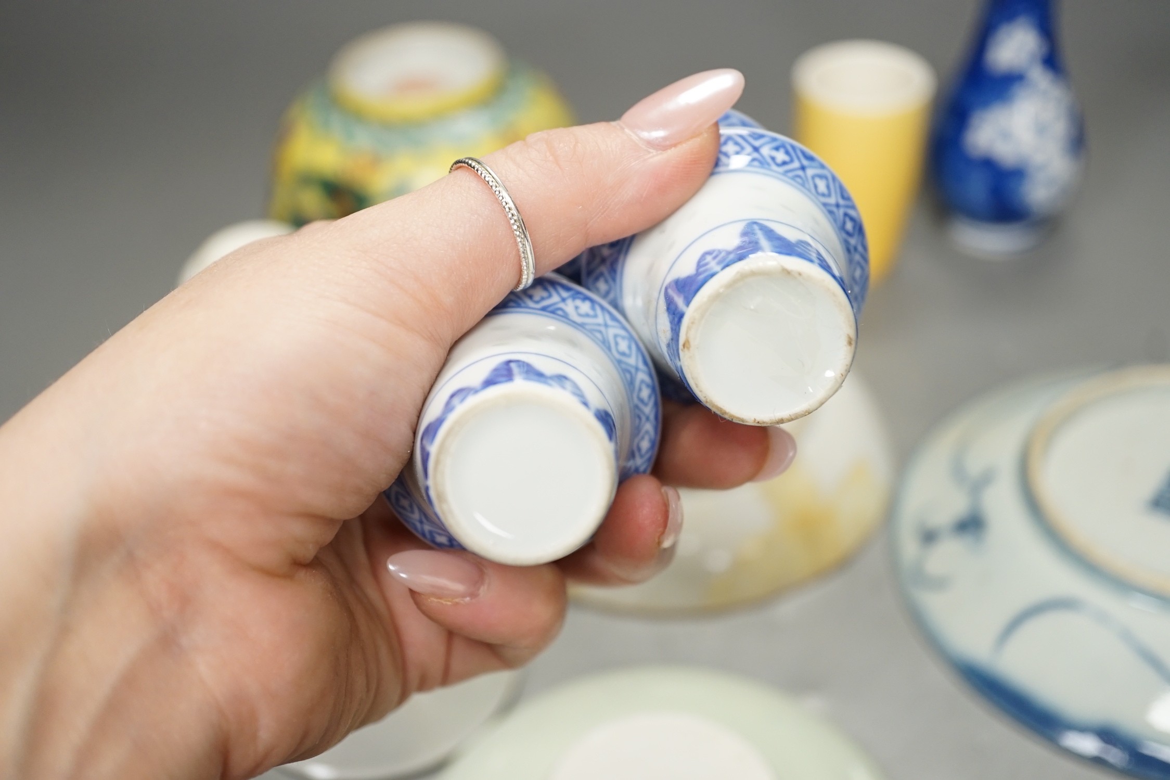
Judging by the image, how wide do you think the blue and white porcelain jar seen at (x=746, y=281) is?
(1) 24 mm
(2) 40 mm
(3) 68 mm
2

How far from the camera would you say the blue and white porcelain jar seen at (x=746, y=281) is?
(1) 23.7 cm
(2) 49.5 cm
1

